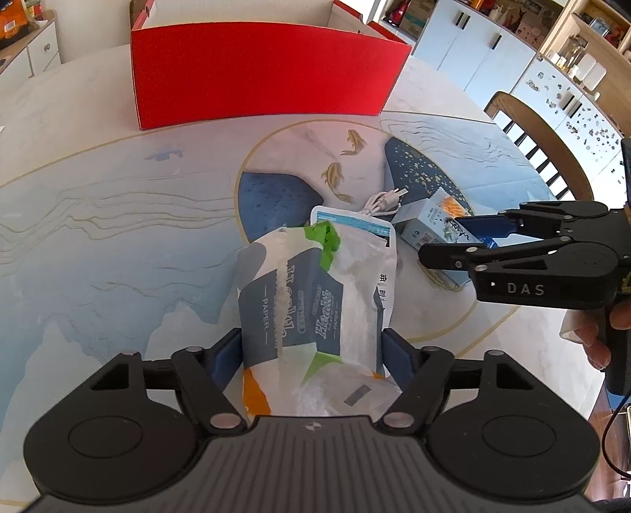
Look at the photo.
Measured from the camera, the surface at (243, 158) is 24 cm away.
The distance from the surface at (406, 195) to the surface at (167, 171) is 22 cm.
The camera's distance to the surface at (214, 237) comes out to 20 cm.
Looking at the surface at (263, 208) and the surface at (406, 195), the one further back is the surface at (406, 195).
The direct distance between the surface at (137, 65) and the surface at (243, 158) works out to 13 cm.
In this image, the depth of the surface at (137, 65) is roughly 17 cm.
